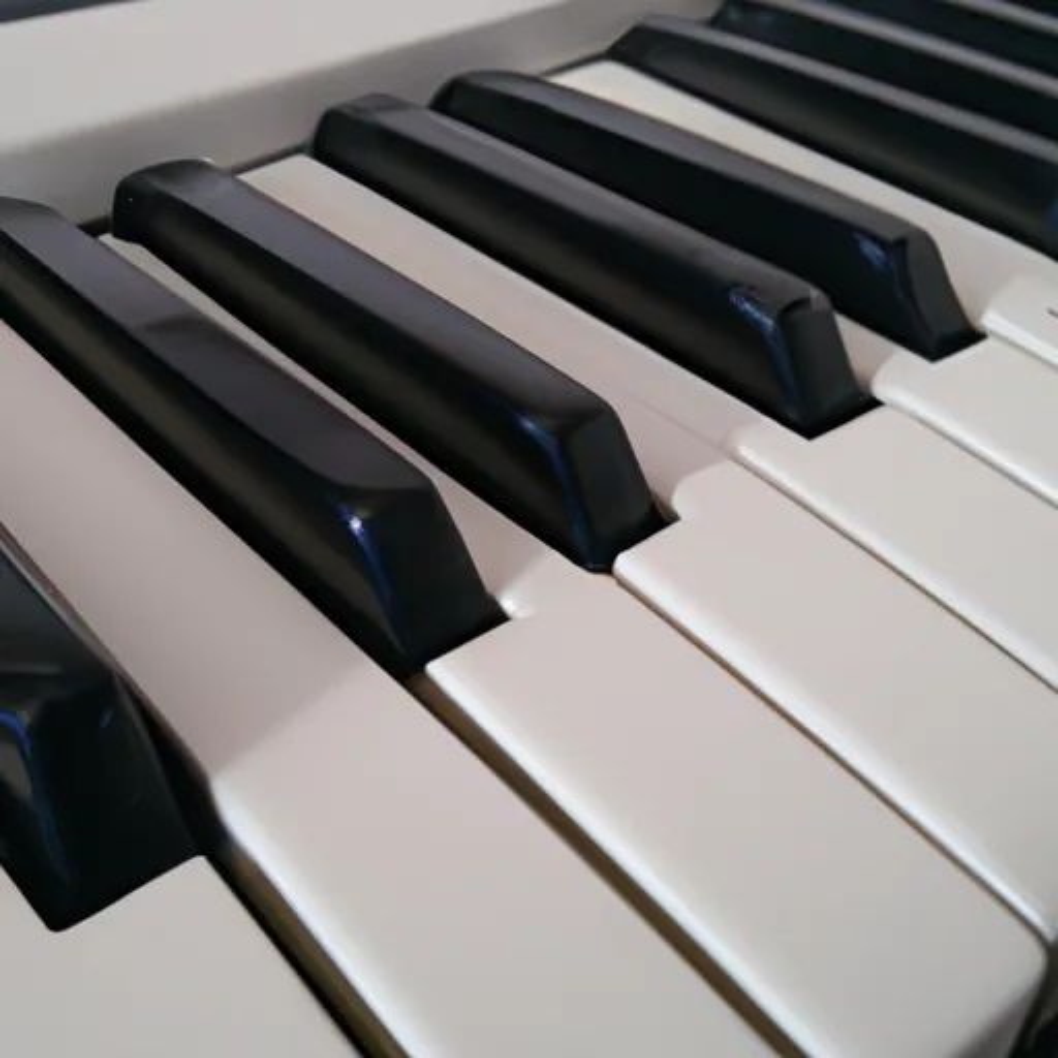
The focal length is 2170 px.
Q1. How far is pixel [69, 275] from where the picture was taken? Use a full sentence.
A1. The z-distance from the camera to pixel [69, 275] is 236 millimeters.

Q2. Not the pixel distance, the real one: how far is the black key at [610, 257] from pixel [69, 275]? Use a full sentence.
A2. The Euclidean distance from the black key at [610, 257] to pixel [69, 275] measures 61 millimeters.

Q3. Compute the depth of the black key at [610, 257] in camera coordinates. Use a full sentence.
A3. From the viewpoint of this photo, the black key at [610, 257] is 250 millimeters away.

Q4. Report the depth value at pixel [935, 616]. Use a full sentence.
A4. The distance between the lens and pixel [935, 616] is 210 millimeters.

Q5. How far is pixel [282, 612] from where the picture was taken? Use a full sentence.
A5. Pixel [282, 612] sits 205 millimeters from the camera.

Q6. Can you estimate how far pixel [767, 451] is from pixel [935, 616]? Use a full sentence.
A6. Pixel [935, 616] and pixel [767, 451] are 29 millimeters apart.

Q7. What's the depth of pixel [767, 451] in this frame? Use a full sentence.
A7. The distance between the camera and pixel [767, 451] comes out to 229 millimeters.

